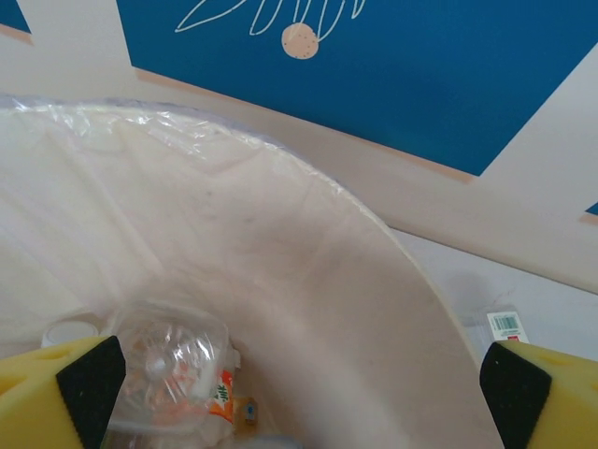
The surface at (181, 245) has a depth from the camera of 22cm.
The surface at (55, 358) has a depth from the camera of 8cm.
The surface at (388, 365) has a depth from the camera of 16cm.
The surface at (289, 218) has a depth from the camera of 17cm.
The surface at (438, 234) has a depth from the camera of 51cm.
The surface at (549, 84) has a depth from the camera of 31cm.
